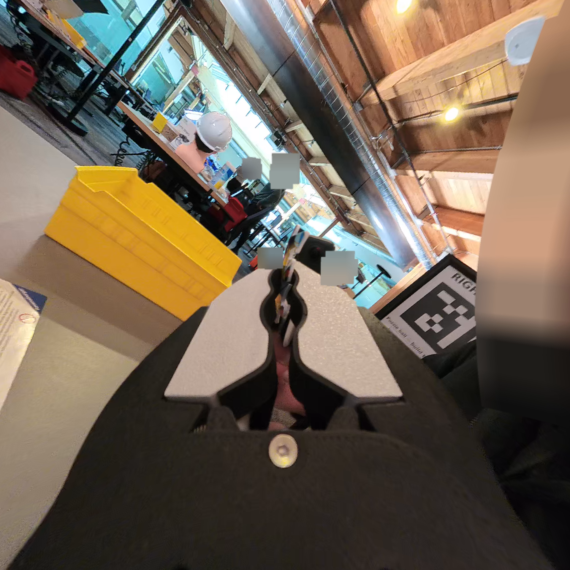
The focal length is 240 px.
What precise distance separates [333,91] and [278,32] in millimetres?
1135

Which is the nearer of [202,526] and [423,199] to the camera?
[202,526]

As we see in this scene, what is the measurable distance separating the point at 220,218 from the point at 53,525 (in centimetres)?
259.8

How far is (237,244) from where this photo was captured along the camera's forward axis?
12.047ft

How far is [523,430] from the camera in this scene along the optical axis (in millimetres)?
220

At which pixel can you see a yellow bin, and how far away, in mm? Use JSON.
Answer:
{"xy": [139, 234], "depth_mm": 327}

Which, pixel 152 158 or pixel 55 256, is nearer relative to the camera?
pixel 55 256

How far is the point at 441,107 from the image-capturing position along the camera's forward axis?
308.4 centimetres

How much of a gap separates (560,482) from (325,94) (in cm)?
422.8

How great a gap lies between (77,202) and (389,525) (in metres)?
0.405

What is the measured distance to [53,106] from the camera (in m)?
2.567

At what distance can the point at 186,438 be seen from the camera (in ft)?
0.167

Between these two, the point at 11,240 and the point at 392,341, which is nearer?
the point at 392,341

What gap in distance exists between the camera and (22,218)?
307 mm

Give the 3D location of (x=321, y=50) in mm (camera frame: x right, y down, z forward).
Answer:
(472, -3015, 3077)

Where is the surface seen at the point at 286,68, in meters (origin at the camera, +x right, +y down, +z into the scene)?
(0.028, -3.170, 3.496)

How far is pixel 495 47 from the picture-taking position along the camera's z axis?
1882 millimetres

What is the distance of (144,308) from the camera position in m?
0.360
